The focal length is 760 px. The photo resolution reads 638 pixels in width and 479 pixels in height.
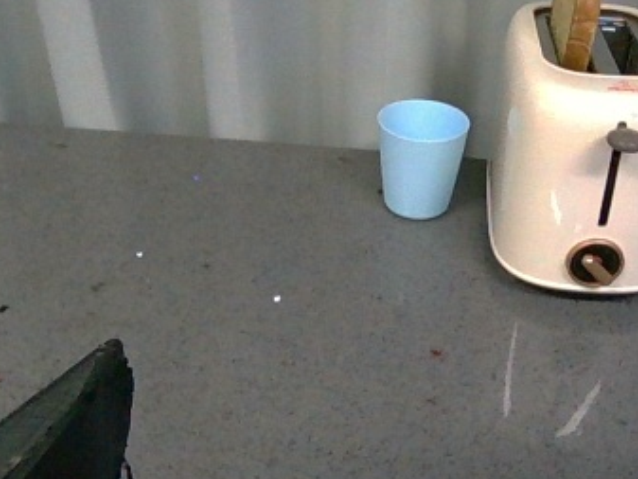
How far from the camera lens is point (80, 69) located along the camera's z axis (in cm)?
76.1

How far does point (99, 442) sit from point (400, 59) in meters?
0.643

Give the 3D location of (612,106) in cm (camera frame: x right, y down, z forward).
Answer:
(18.9, -8.5, 47.0)

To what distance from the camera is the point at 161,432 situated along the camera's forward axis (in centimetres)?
45.5

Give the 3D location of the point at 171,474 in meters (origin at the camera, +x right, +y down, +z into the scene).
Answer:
(-0.081, 0.130, 0.430)

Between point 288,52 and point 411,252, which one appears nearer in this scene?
point 411,252

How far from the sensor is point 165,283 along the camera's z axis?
22.70 inches

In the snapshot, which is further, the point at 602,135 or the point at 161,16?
the point at 161,16

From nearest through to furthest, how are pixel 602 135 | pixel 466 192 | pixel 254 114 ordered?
pixel 602 135 < pixel 466 192 < pixel 254 114

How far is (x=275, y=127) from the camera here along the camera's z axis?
30.38 inches

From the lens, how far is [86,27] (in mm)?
731

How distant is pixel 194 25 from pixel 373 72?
0.179 metres

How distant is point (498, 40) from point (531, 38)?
0.128 metres

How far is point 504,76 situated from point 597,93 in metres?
0.113

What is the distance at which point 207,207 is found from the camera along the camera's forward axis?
66.9 cm

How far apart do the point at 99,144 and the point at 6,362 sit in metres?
0.315

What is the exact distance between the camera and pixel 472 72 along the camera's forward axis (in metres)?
0.717

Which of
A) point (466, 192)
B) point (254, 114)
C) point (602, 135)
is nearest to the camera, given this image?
point (602, 135)

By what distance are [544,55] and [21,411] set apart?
1.699ft

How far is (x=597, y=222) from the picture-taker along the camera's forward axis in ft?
1.658

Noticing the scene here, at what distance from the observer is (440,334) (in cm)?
52.5

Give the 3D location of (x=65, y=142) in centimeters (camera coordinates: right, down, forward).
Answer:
(-25.3, -9.7, 77.2)

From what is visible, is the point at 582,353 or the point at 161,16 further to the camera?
the point at 161,16
